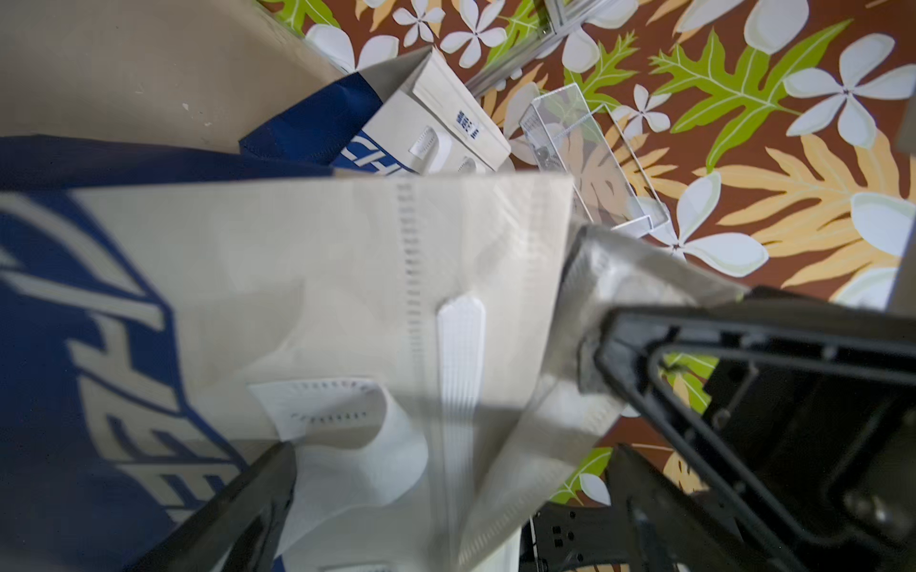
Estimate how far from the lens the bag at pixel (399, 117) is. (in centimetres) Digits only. 27.8
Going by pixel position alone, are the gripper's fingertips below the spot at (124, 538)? no
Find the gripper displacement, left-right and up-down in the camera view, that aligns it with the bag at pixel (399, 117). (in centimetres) 4.8 to the left; 8.1 up
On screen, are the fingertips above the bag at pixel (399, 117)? no
